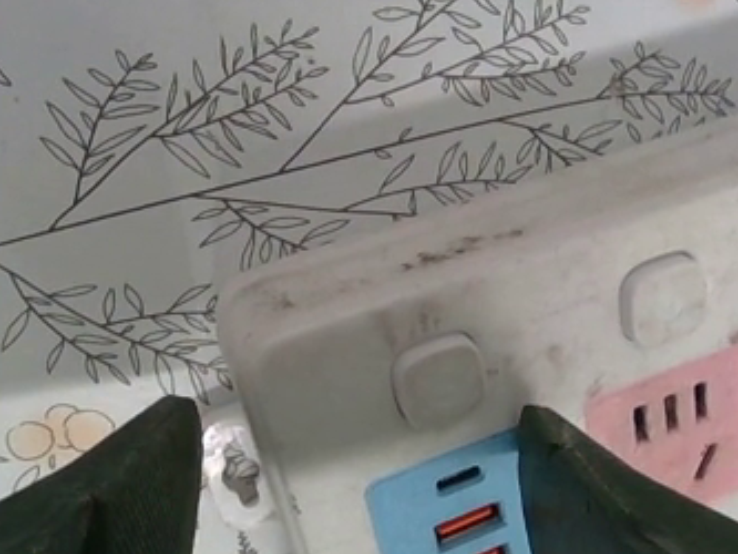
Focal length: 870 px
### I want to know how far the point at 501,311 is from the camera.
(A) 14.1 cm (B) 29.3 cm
(A)

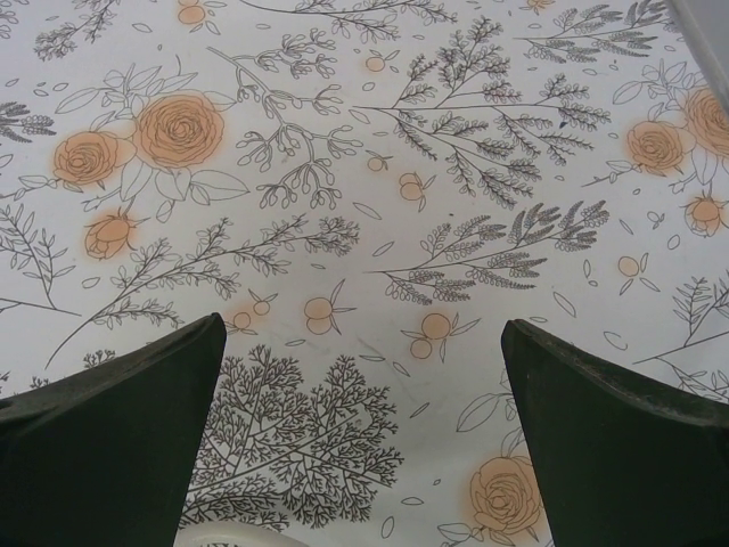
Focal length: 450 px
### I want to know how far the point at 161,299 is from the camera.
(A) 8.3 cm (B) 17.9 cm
(B)

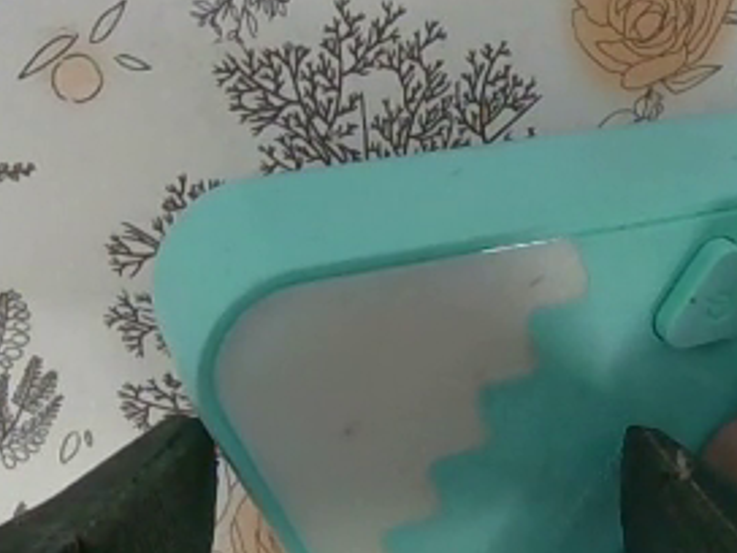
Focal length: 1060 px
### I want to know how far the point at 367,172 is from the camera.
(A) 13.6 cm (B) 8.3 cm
(A)

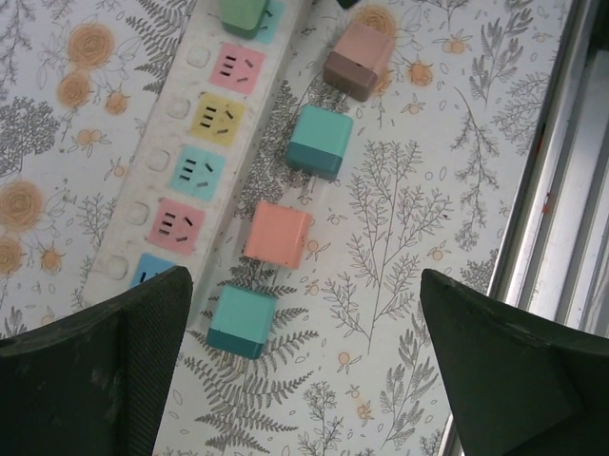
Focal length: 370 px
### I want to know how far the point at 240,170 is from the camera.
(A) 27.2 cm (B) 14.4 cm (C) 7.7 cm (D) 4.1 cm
(A)

